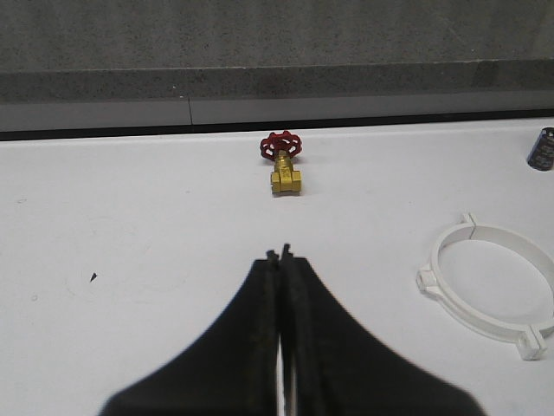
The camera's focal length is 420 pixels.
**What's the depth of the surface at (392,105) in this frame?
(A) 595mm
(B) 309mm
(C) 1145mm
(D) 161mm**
A

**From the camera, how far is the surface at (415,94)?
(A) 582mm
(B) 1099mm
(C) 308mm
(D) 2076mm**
A

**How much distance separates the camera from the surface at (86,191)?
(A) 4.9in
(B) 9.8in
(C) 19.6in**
C

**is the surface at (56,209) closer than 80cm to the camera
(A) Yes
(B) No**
A

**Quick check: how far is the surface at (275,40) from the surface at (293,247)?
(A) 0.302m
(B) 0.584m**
A

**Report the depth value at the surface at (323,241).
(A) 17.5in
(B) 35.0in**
A

